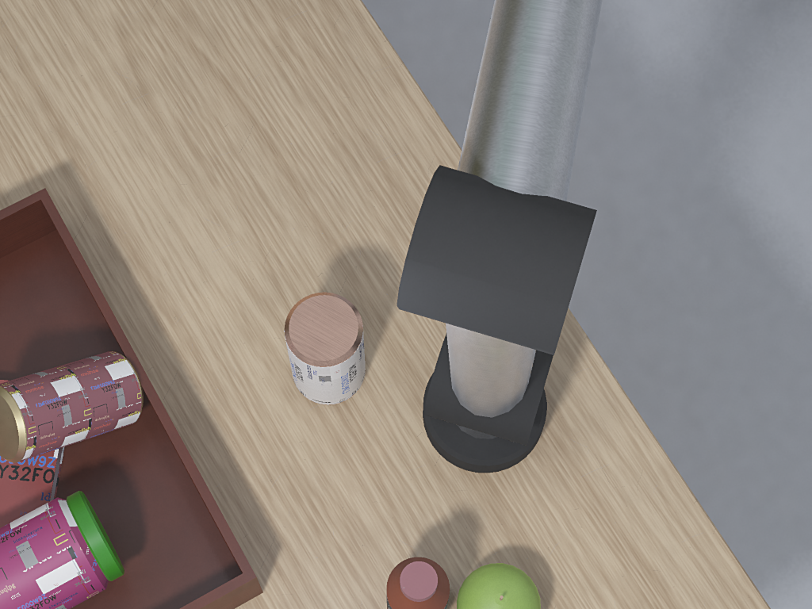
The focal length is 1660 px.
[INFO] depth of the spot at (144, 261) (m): 1.54
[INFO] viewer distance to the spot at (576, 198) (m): 2.31
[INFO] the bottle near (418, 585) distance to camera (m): 1.31
